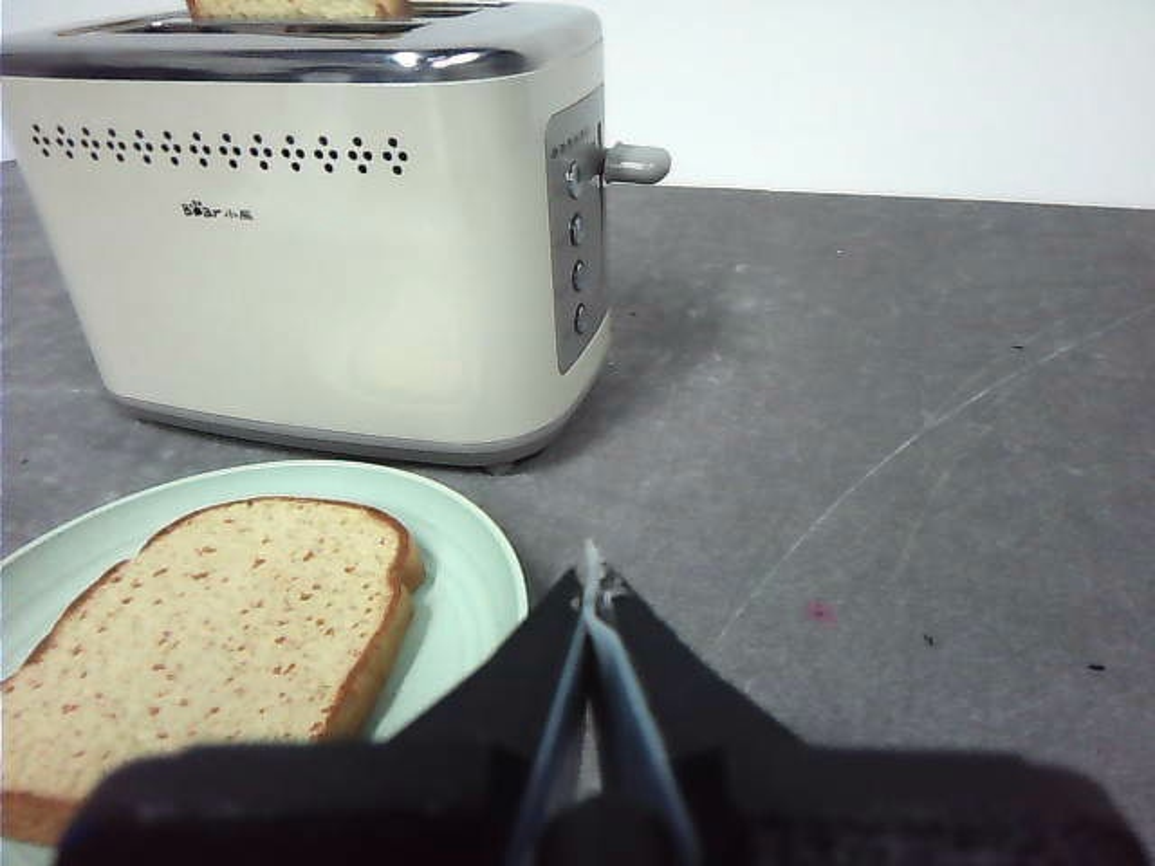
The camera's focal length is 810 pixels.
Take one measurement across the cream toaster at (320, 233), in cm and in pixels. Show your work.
Physical size: about 24.2 cm
Edges: (47, 233), (605, 233)
Size in pixels = 605 - 47 = 558 px
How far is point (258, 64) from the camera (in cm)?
28.2
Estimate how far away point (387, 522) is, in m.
0.312
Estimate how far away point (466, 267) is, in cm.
31.0
